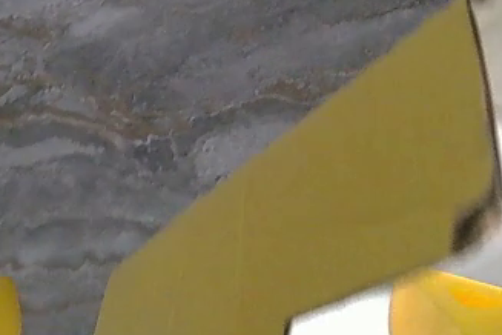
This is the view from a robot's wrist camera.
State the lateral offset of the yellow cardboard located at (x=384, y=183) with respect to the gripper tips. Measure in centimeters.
Probably 2.1 cm right.

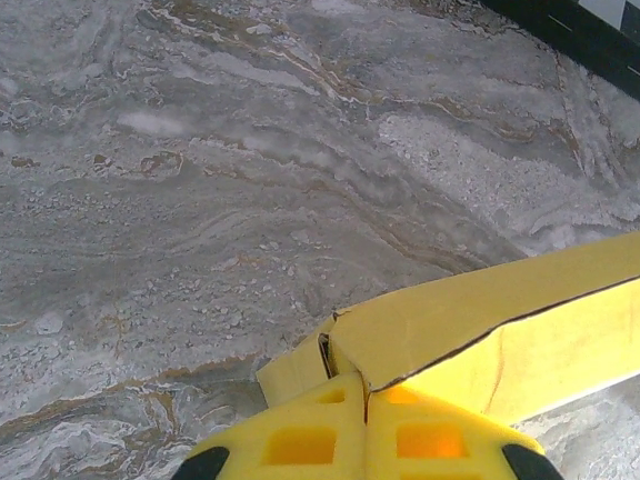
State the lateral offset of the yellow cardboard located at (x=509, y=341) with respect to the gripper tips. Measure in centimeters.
Probably 3.5 cm right.

